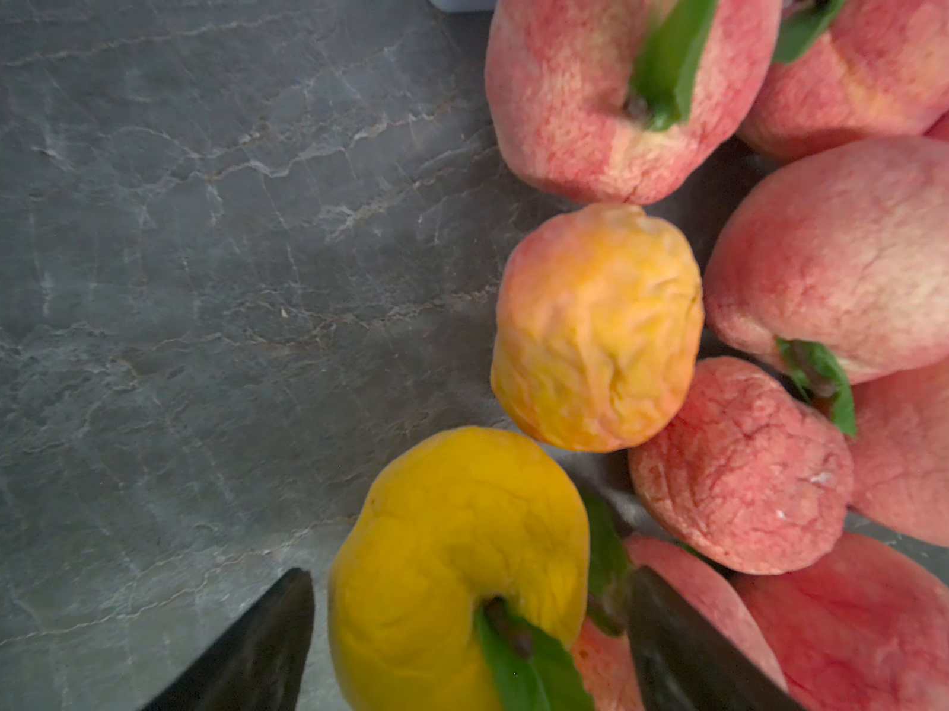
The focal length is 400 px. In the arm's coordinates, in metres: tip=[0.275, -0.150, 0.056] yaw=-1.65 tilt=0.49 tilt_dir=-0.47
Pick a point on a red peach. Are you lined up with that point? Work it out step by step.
Red peach: at (859, 258)
Going straight down, the gripper lands at: (467, 584)
Error right in the picture: about 0.098 m
Error up in the picture: about 0.073 m
Picture right, in the arm's axes = (cos(yaw), sin(yaw)) = (cos(-1.65), sin(-1.65)) = (-0.079, -0.997)
Picture up, in the arm's axes = (-sin(yaw), cos(yaw)) = (0.997, -0.079)
Move = error right * picture right + error up * picture up = 0.098 * (-0.079, -0.997) + 0.073 * (0.997, -0.079) = (0.065, -0.103) m
Goal = tip + move = (0.275, -0.150) + (0.065, -0.103) = (0.340, -0.253) m
Distance to move = sqrt(0.065^2 + (-0.103)^2) = 0.122 m
Lined up (within 0.02 m)? 0.122 >= 0.02, so no
